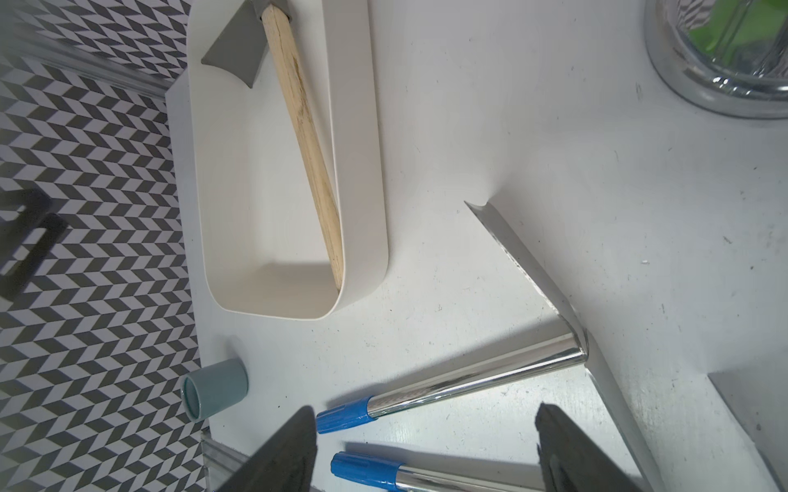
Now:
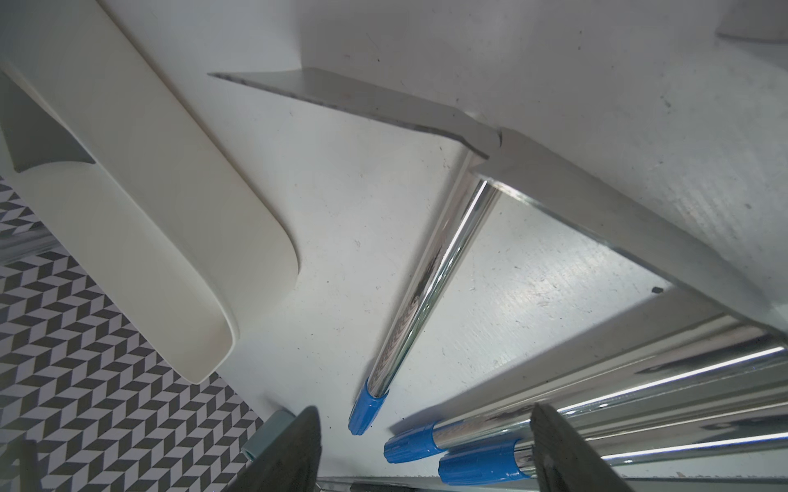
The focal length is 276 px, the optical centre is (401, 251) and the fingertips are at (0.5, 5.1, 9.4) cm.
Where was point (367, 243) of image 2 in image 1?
[447, 313]
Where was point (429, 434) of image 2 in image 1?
[393, 470]
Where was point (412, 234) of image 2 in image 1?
[485, 333]
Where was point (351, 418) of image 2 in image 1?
[322, 417]
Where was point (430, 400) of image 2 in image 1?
[403, 443]
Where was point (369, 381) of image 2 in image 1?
[371, 400]
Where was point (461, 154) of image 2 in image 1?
[554, 323]
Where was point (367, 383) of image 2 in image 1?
[368, 402]
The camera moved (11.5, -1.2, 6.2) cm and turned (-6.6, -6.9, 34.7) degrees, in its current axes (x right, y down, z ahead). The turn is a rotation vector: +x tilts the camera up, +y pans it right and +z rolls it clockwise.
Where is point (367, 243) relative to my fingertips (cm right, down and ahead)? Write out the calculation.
In image 1: (447, 313)
Lens distortion: small
Without the rotation = (447, 313) rotated by (6.6, 6.9, -34.7) degrees = (498, 236)
Shift in x = 498 - 367 = 131 px
Pixels from centre = 498 - 401 = 97 px
Depth = (focal length * move right - pixels from centre * move ahead) / shift = (276 * 11.5 - 97 * 6.2) / 131 = (3174 - 601.4) / 131 = 2572.6 / 131 = 19.6 cm
Right of the camera = (x - centre x) * depth / focal length = (367 - 401) * 19.6 / 276 = -2.4 cm
Down from the camera = (y - centre y) * depth / focal length = (243 - 251) * 19.6 / 276 = -0.6 cm
From the fingertips = (right, down, depth) - fingertips = (-2.4, -0.6, 19.6) - (0.5, 5.1, 9.4) = (-2.9, -5.7, 10.2) cm
Would closing now pinch that exact spot? no
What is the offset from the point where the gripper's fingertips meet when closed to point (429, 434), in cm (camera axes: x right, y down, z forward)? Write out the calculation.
In image 1: (393, 470)
Lens distortion: small, but non-square pixels can throw off triangulation
Depth ≈ 25.7 cm
Right of the camera ≈ 2.6 cm
Down from the camera ≈ 16.0 cm
From the fingertips = (right, down, depth) - fingertips = (2.6, 16.0, 25.7) - (0.5, 5.1, 9.4) = (2.1, 10.9, 16.3) cm
Would closing now pinch that exact spot? no
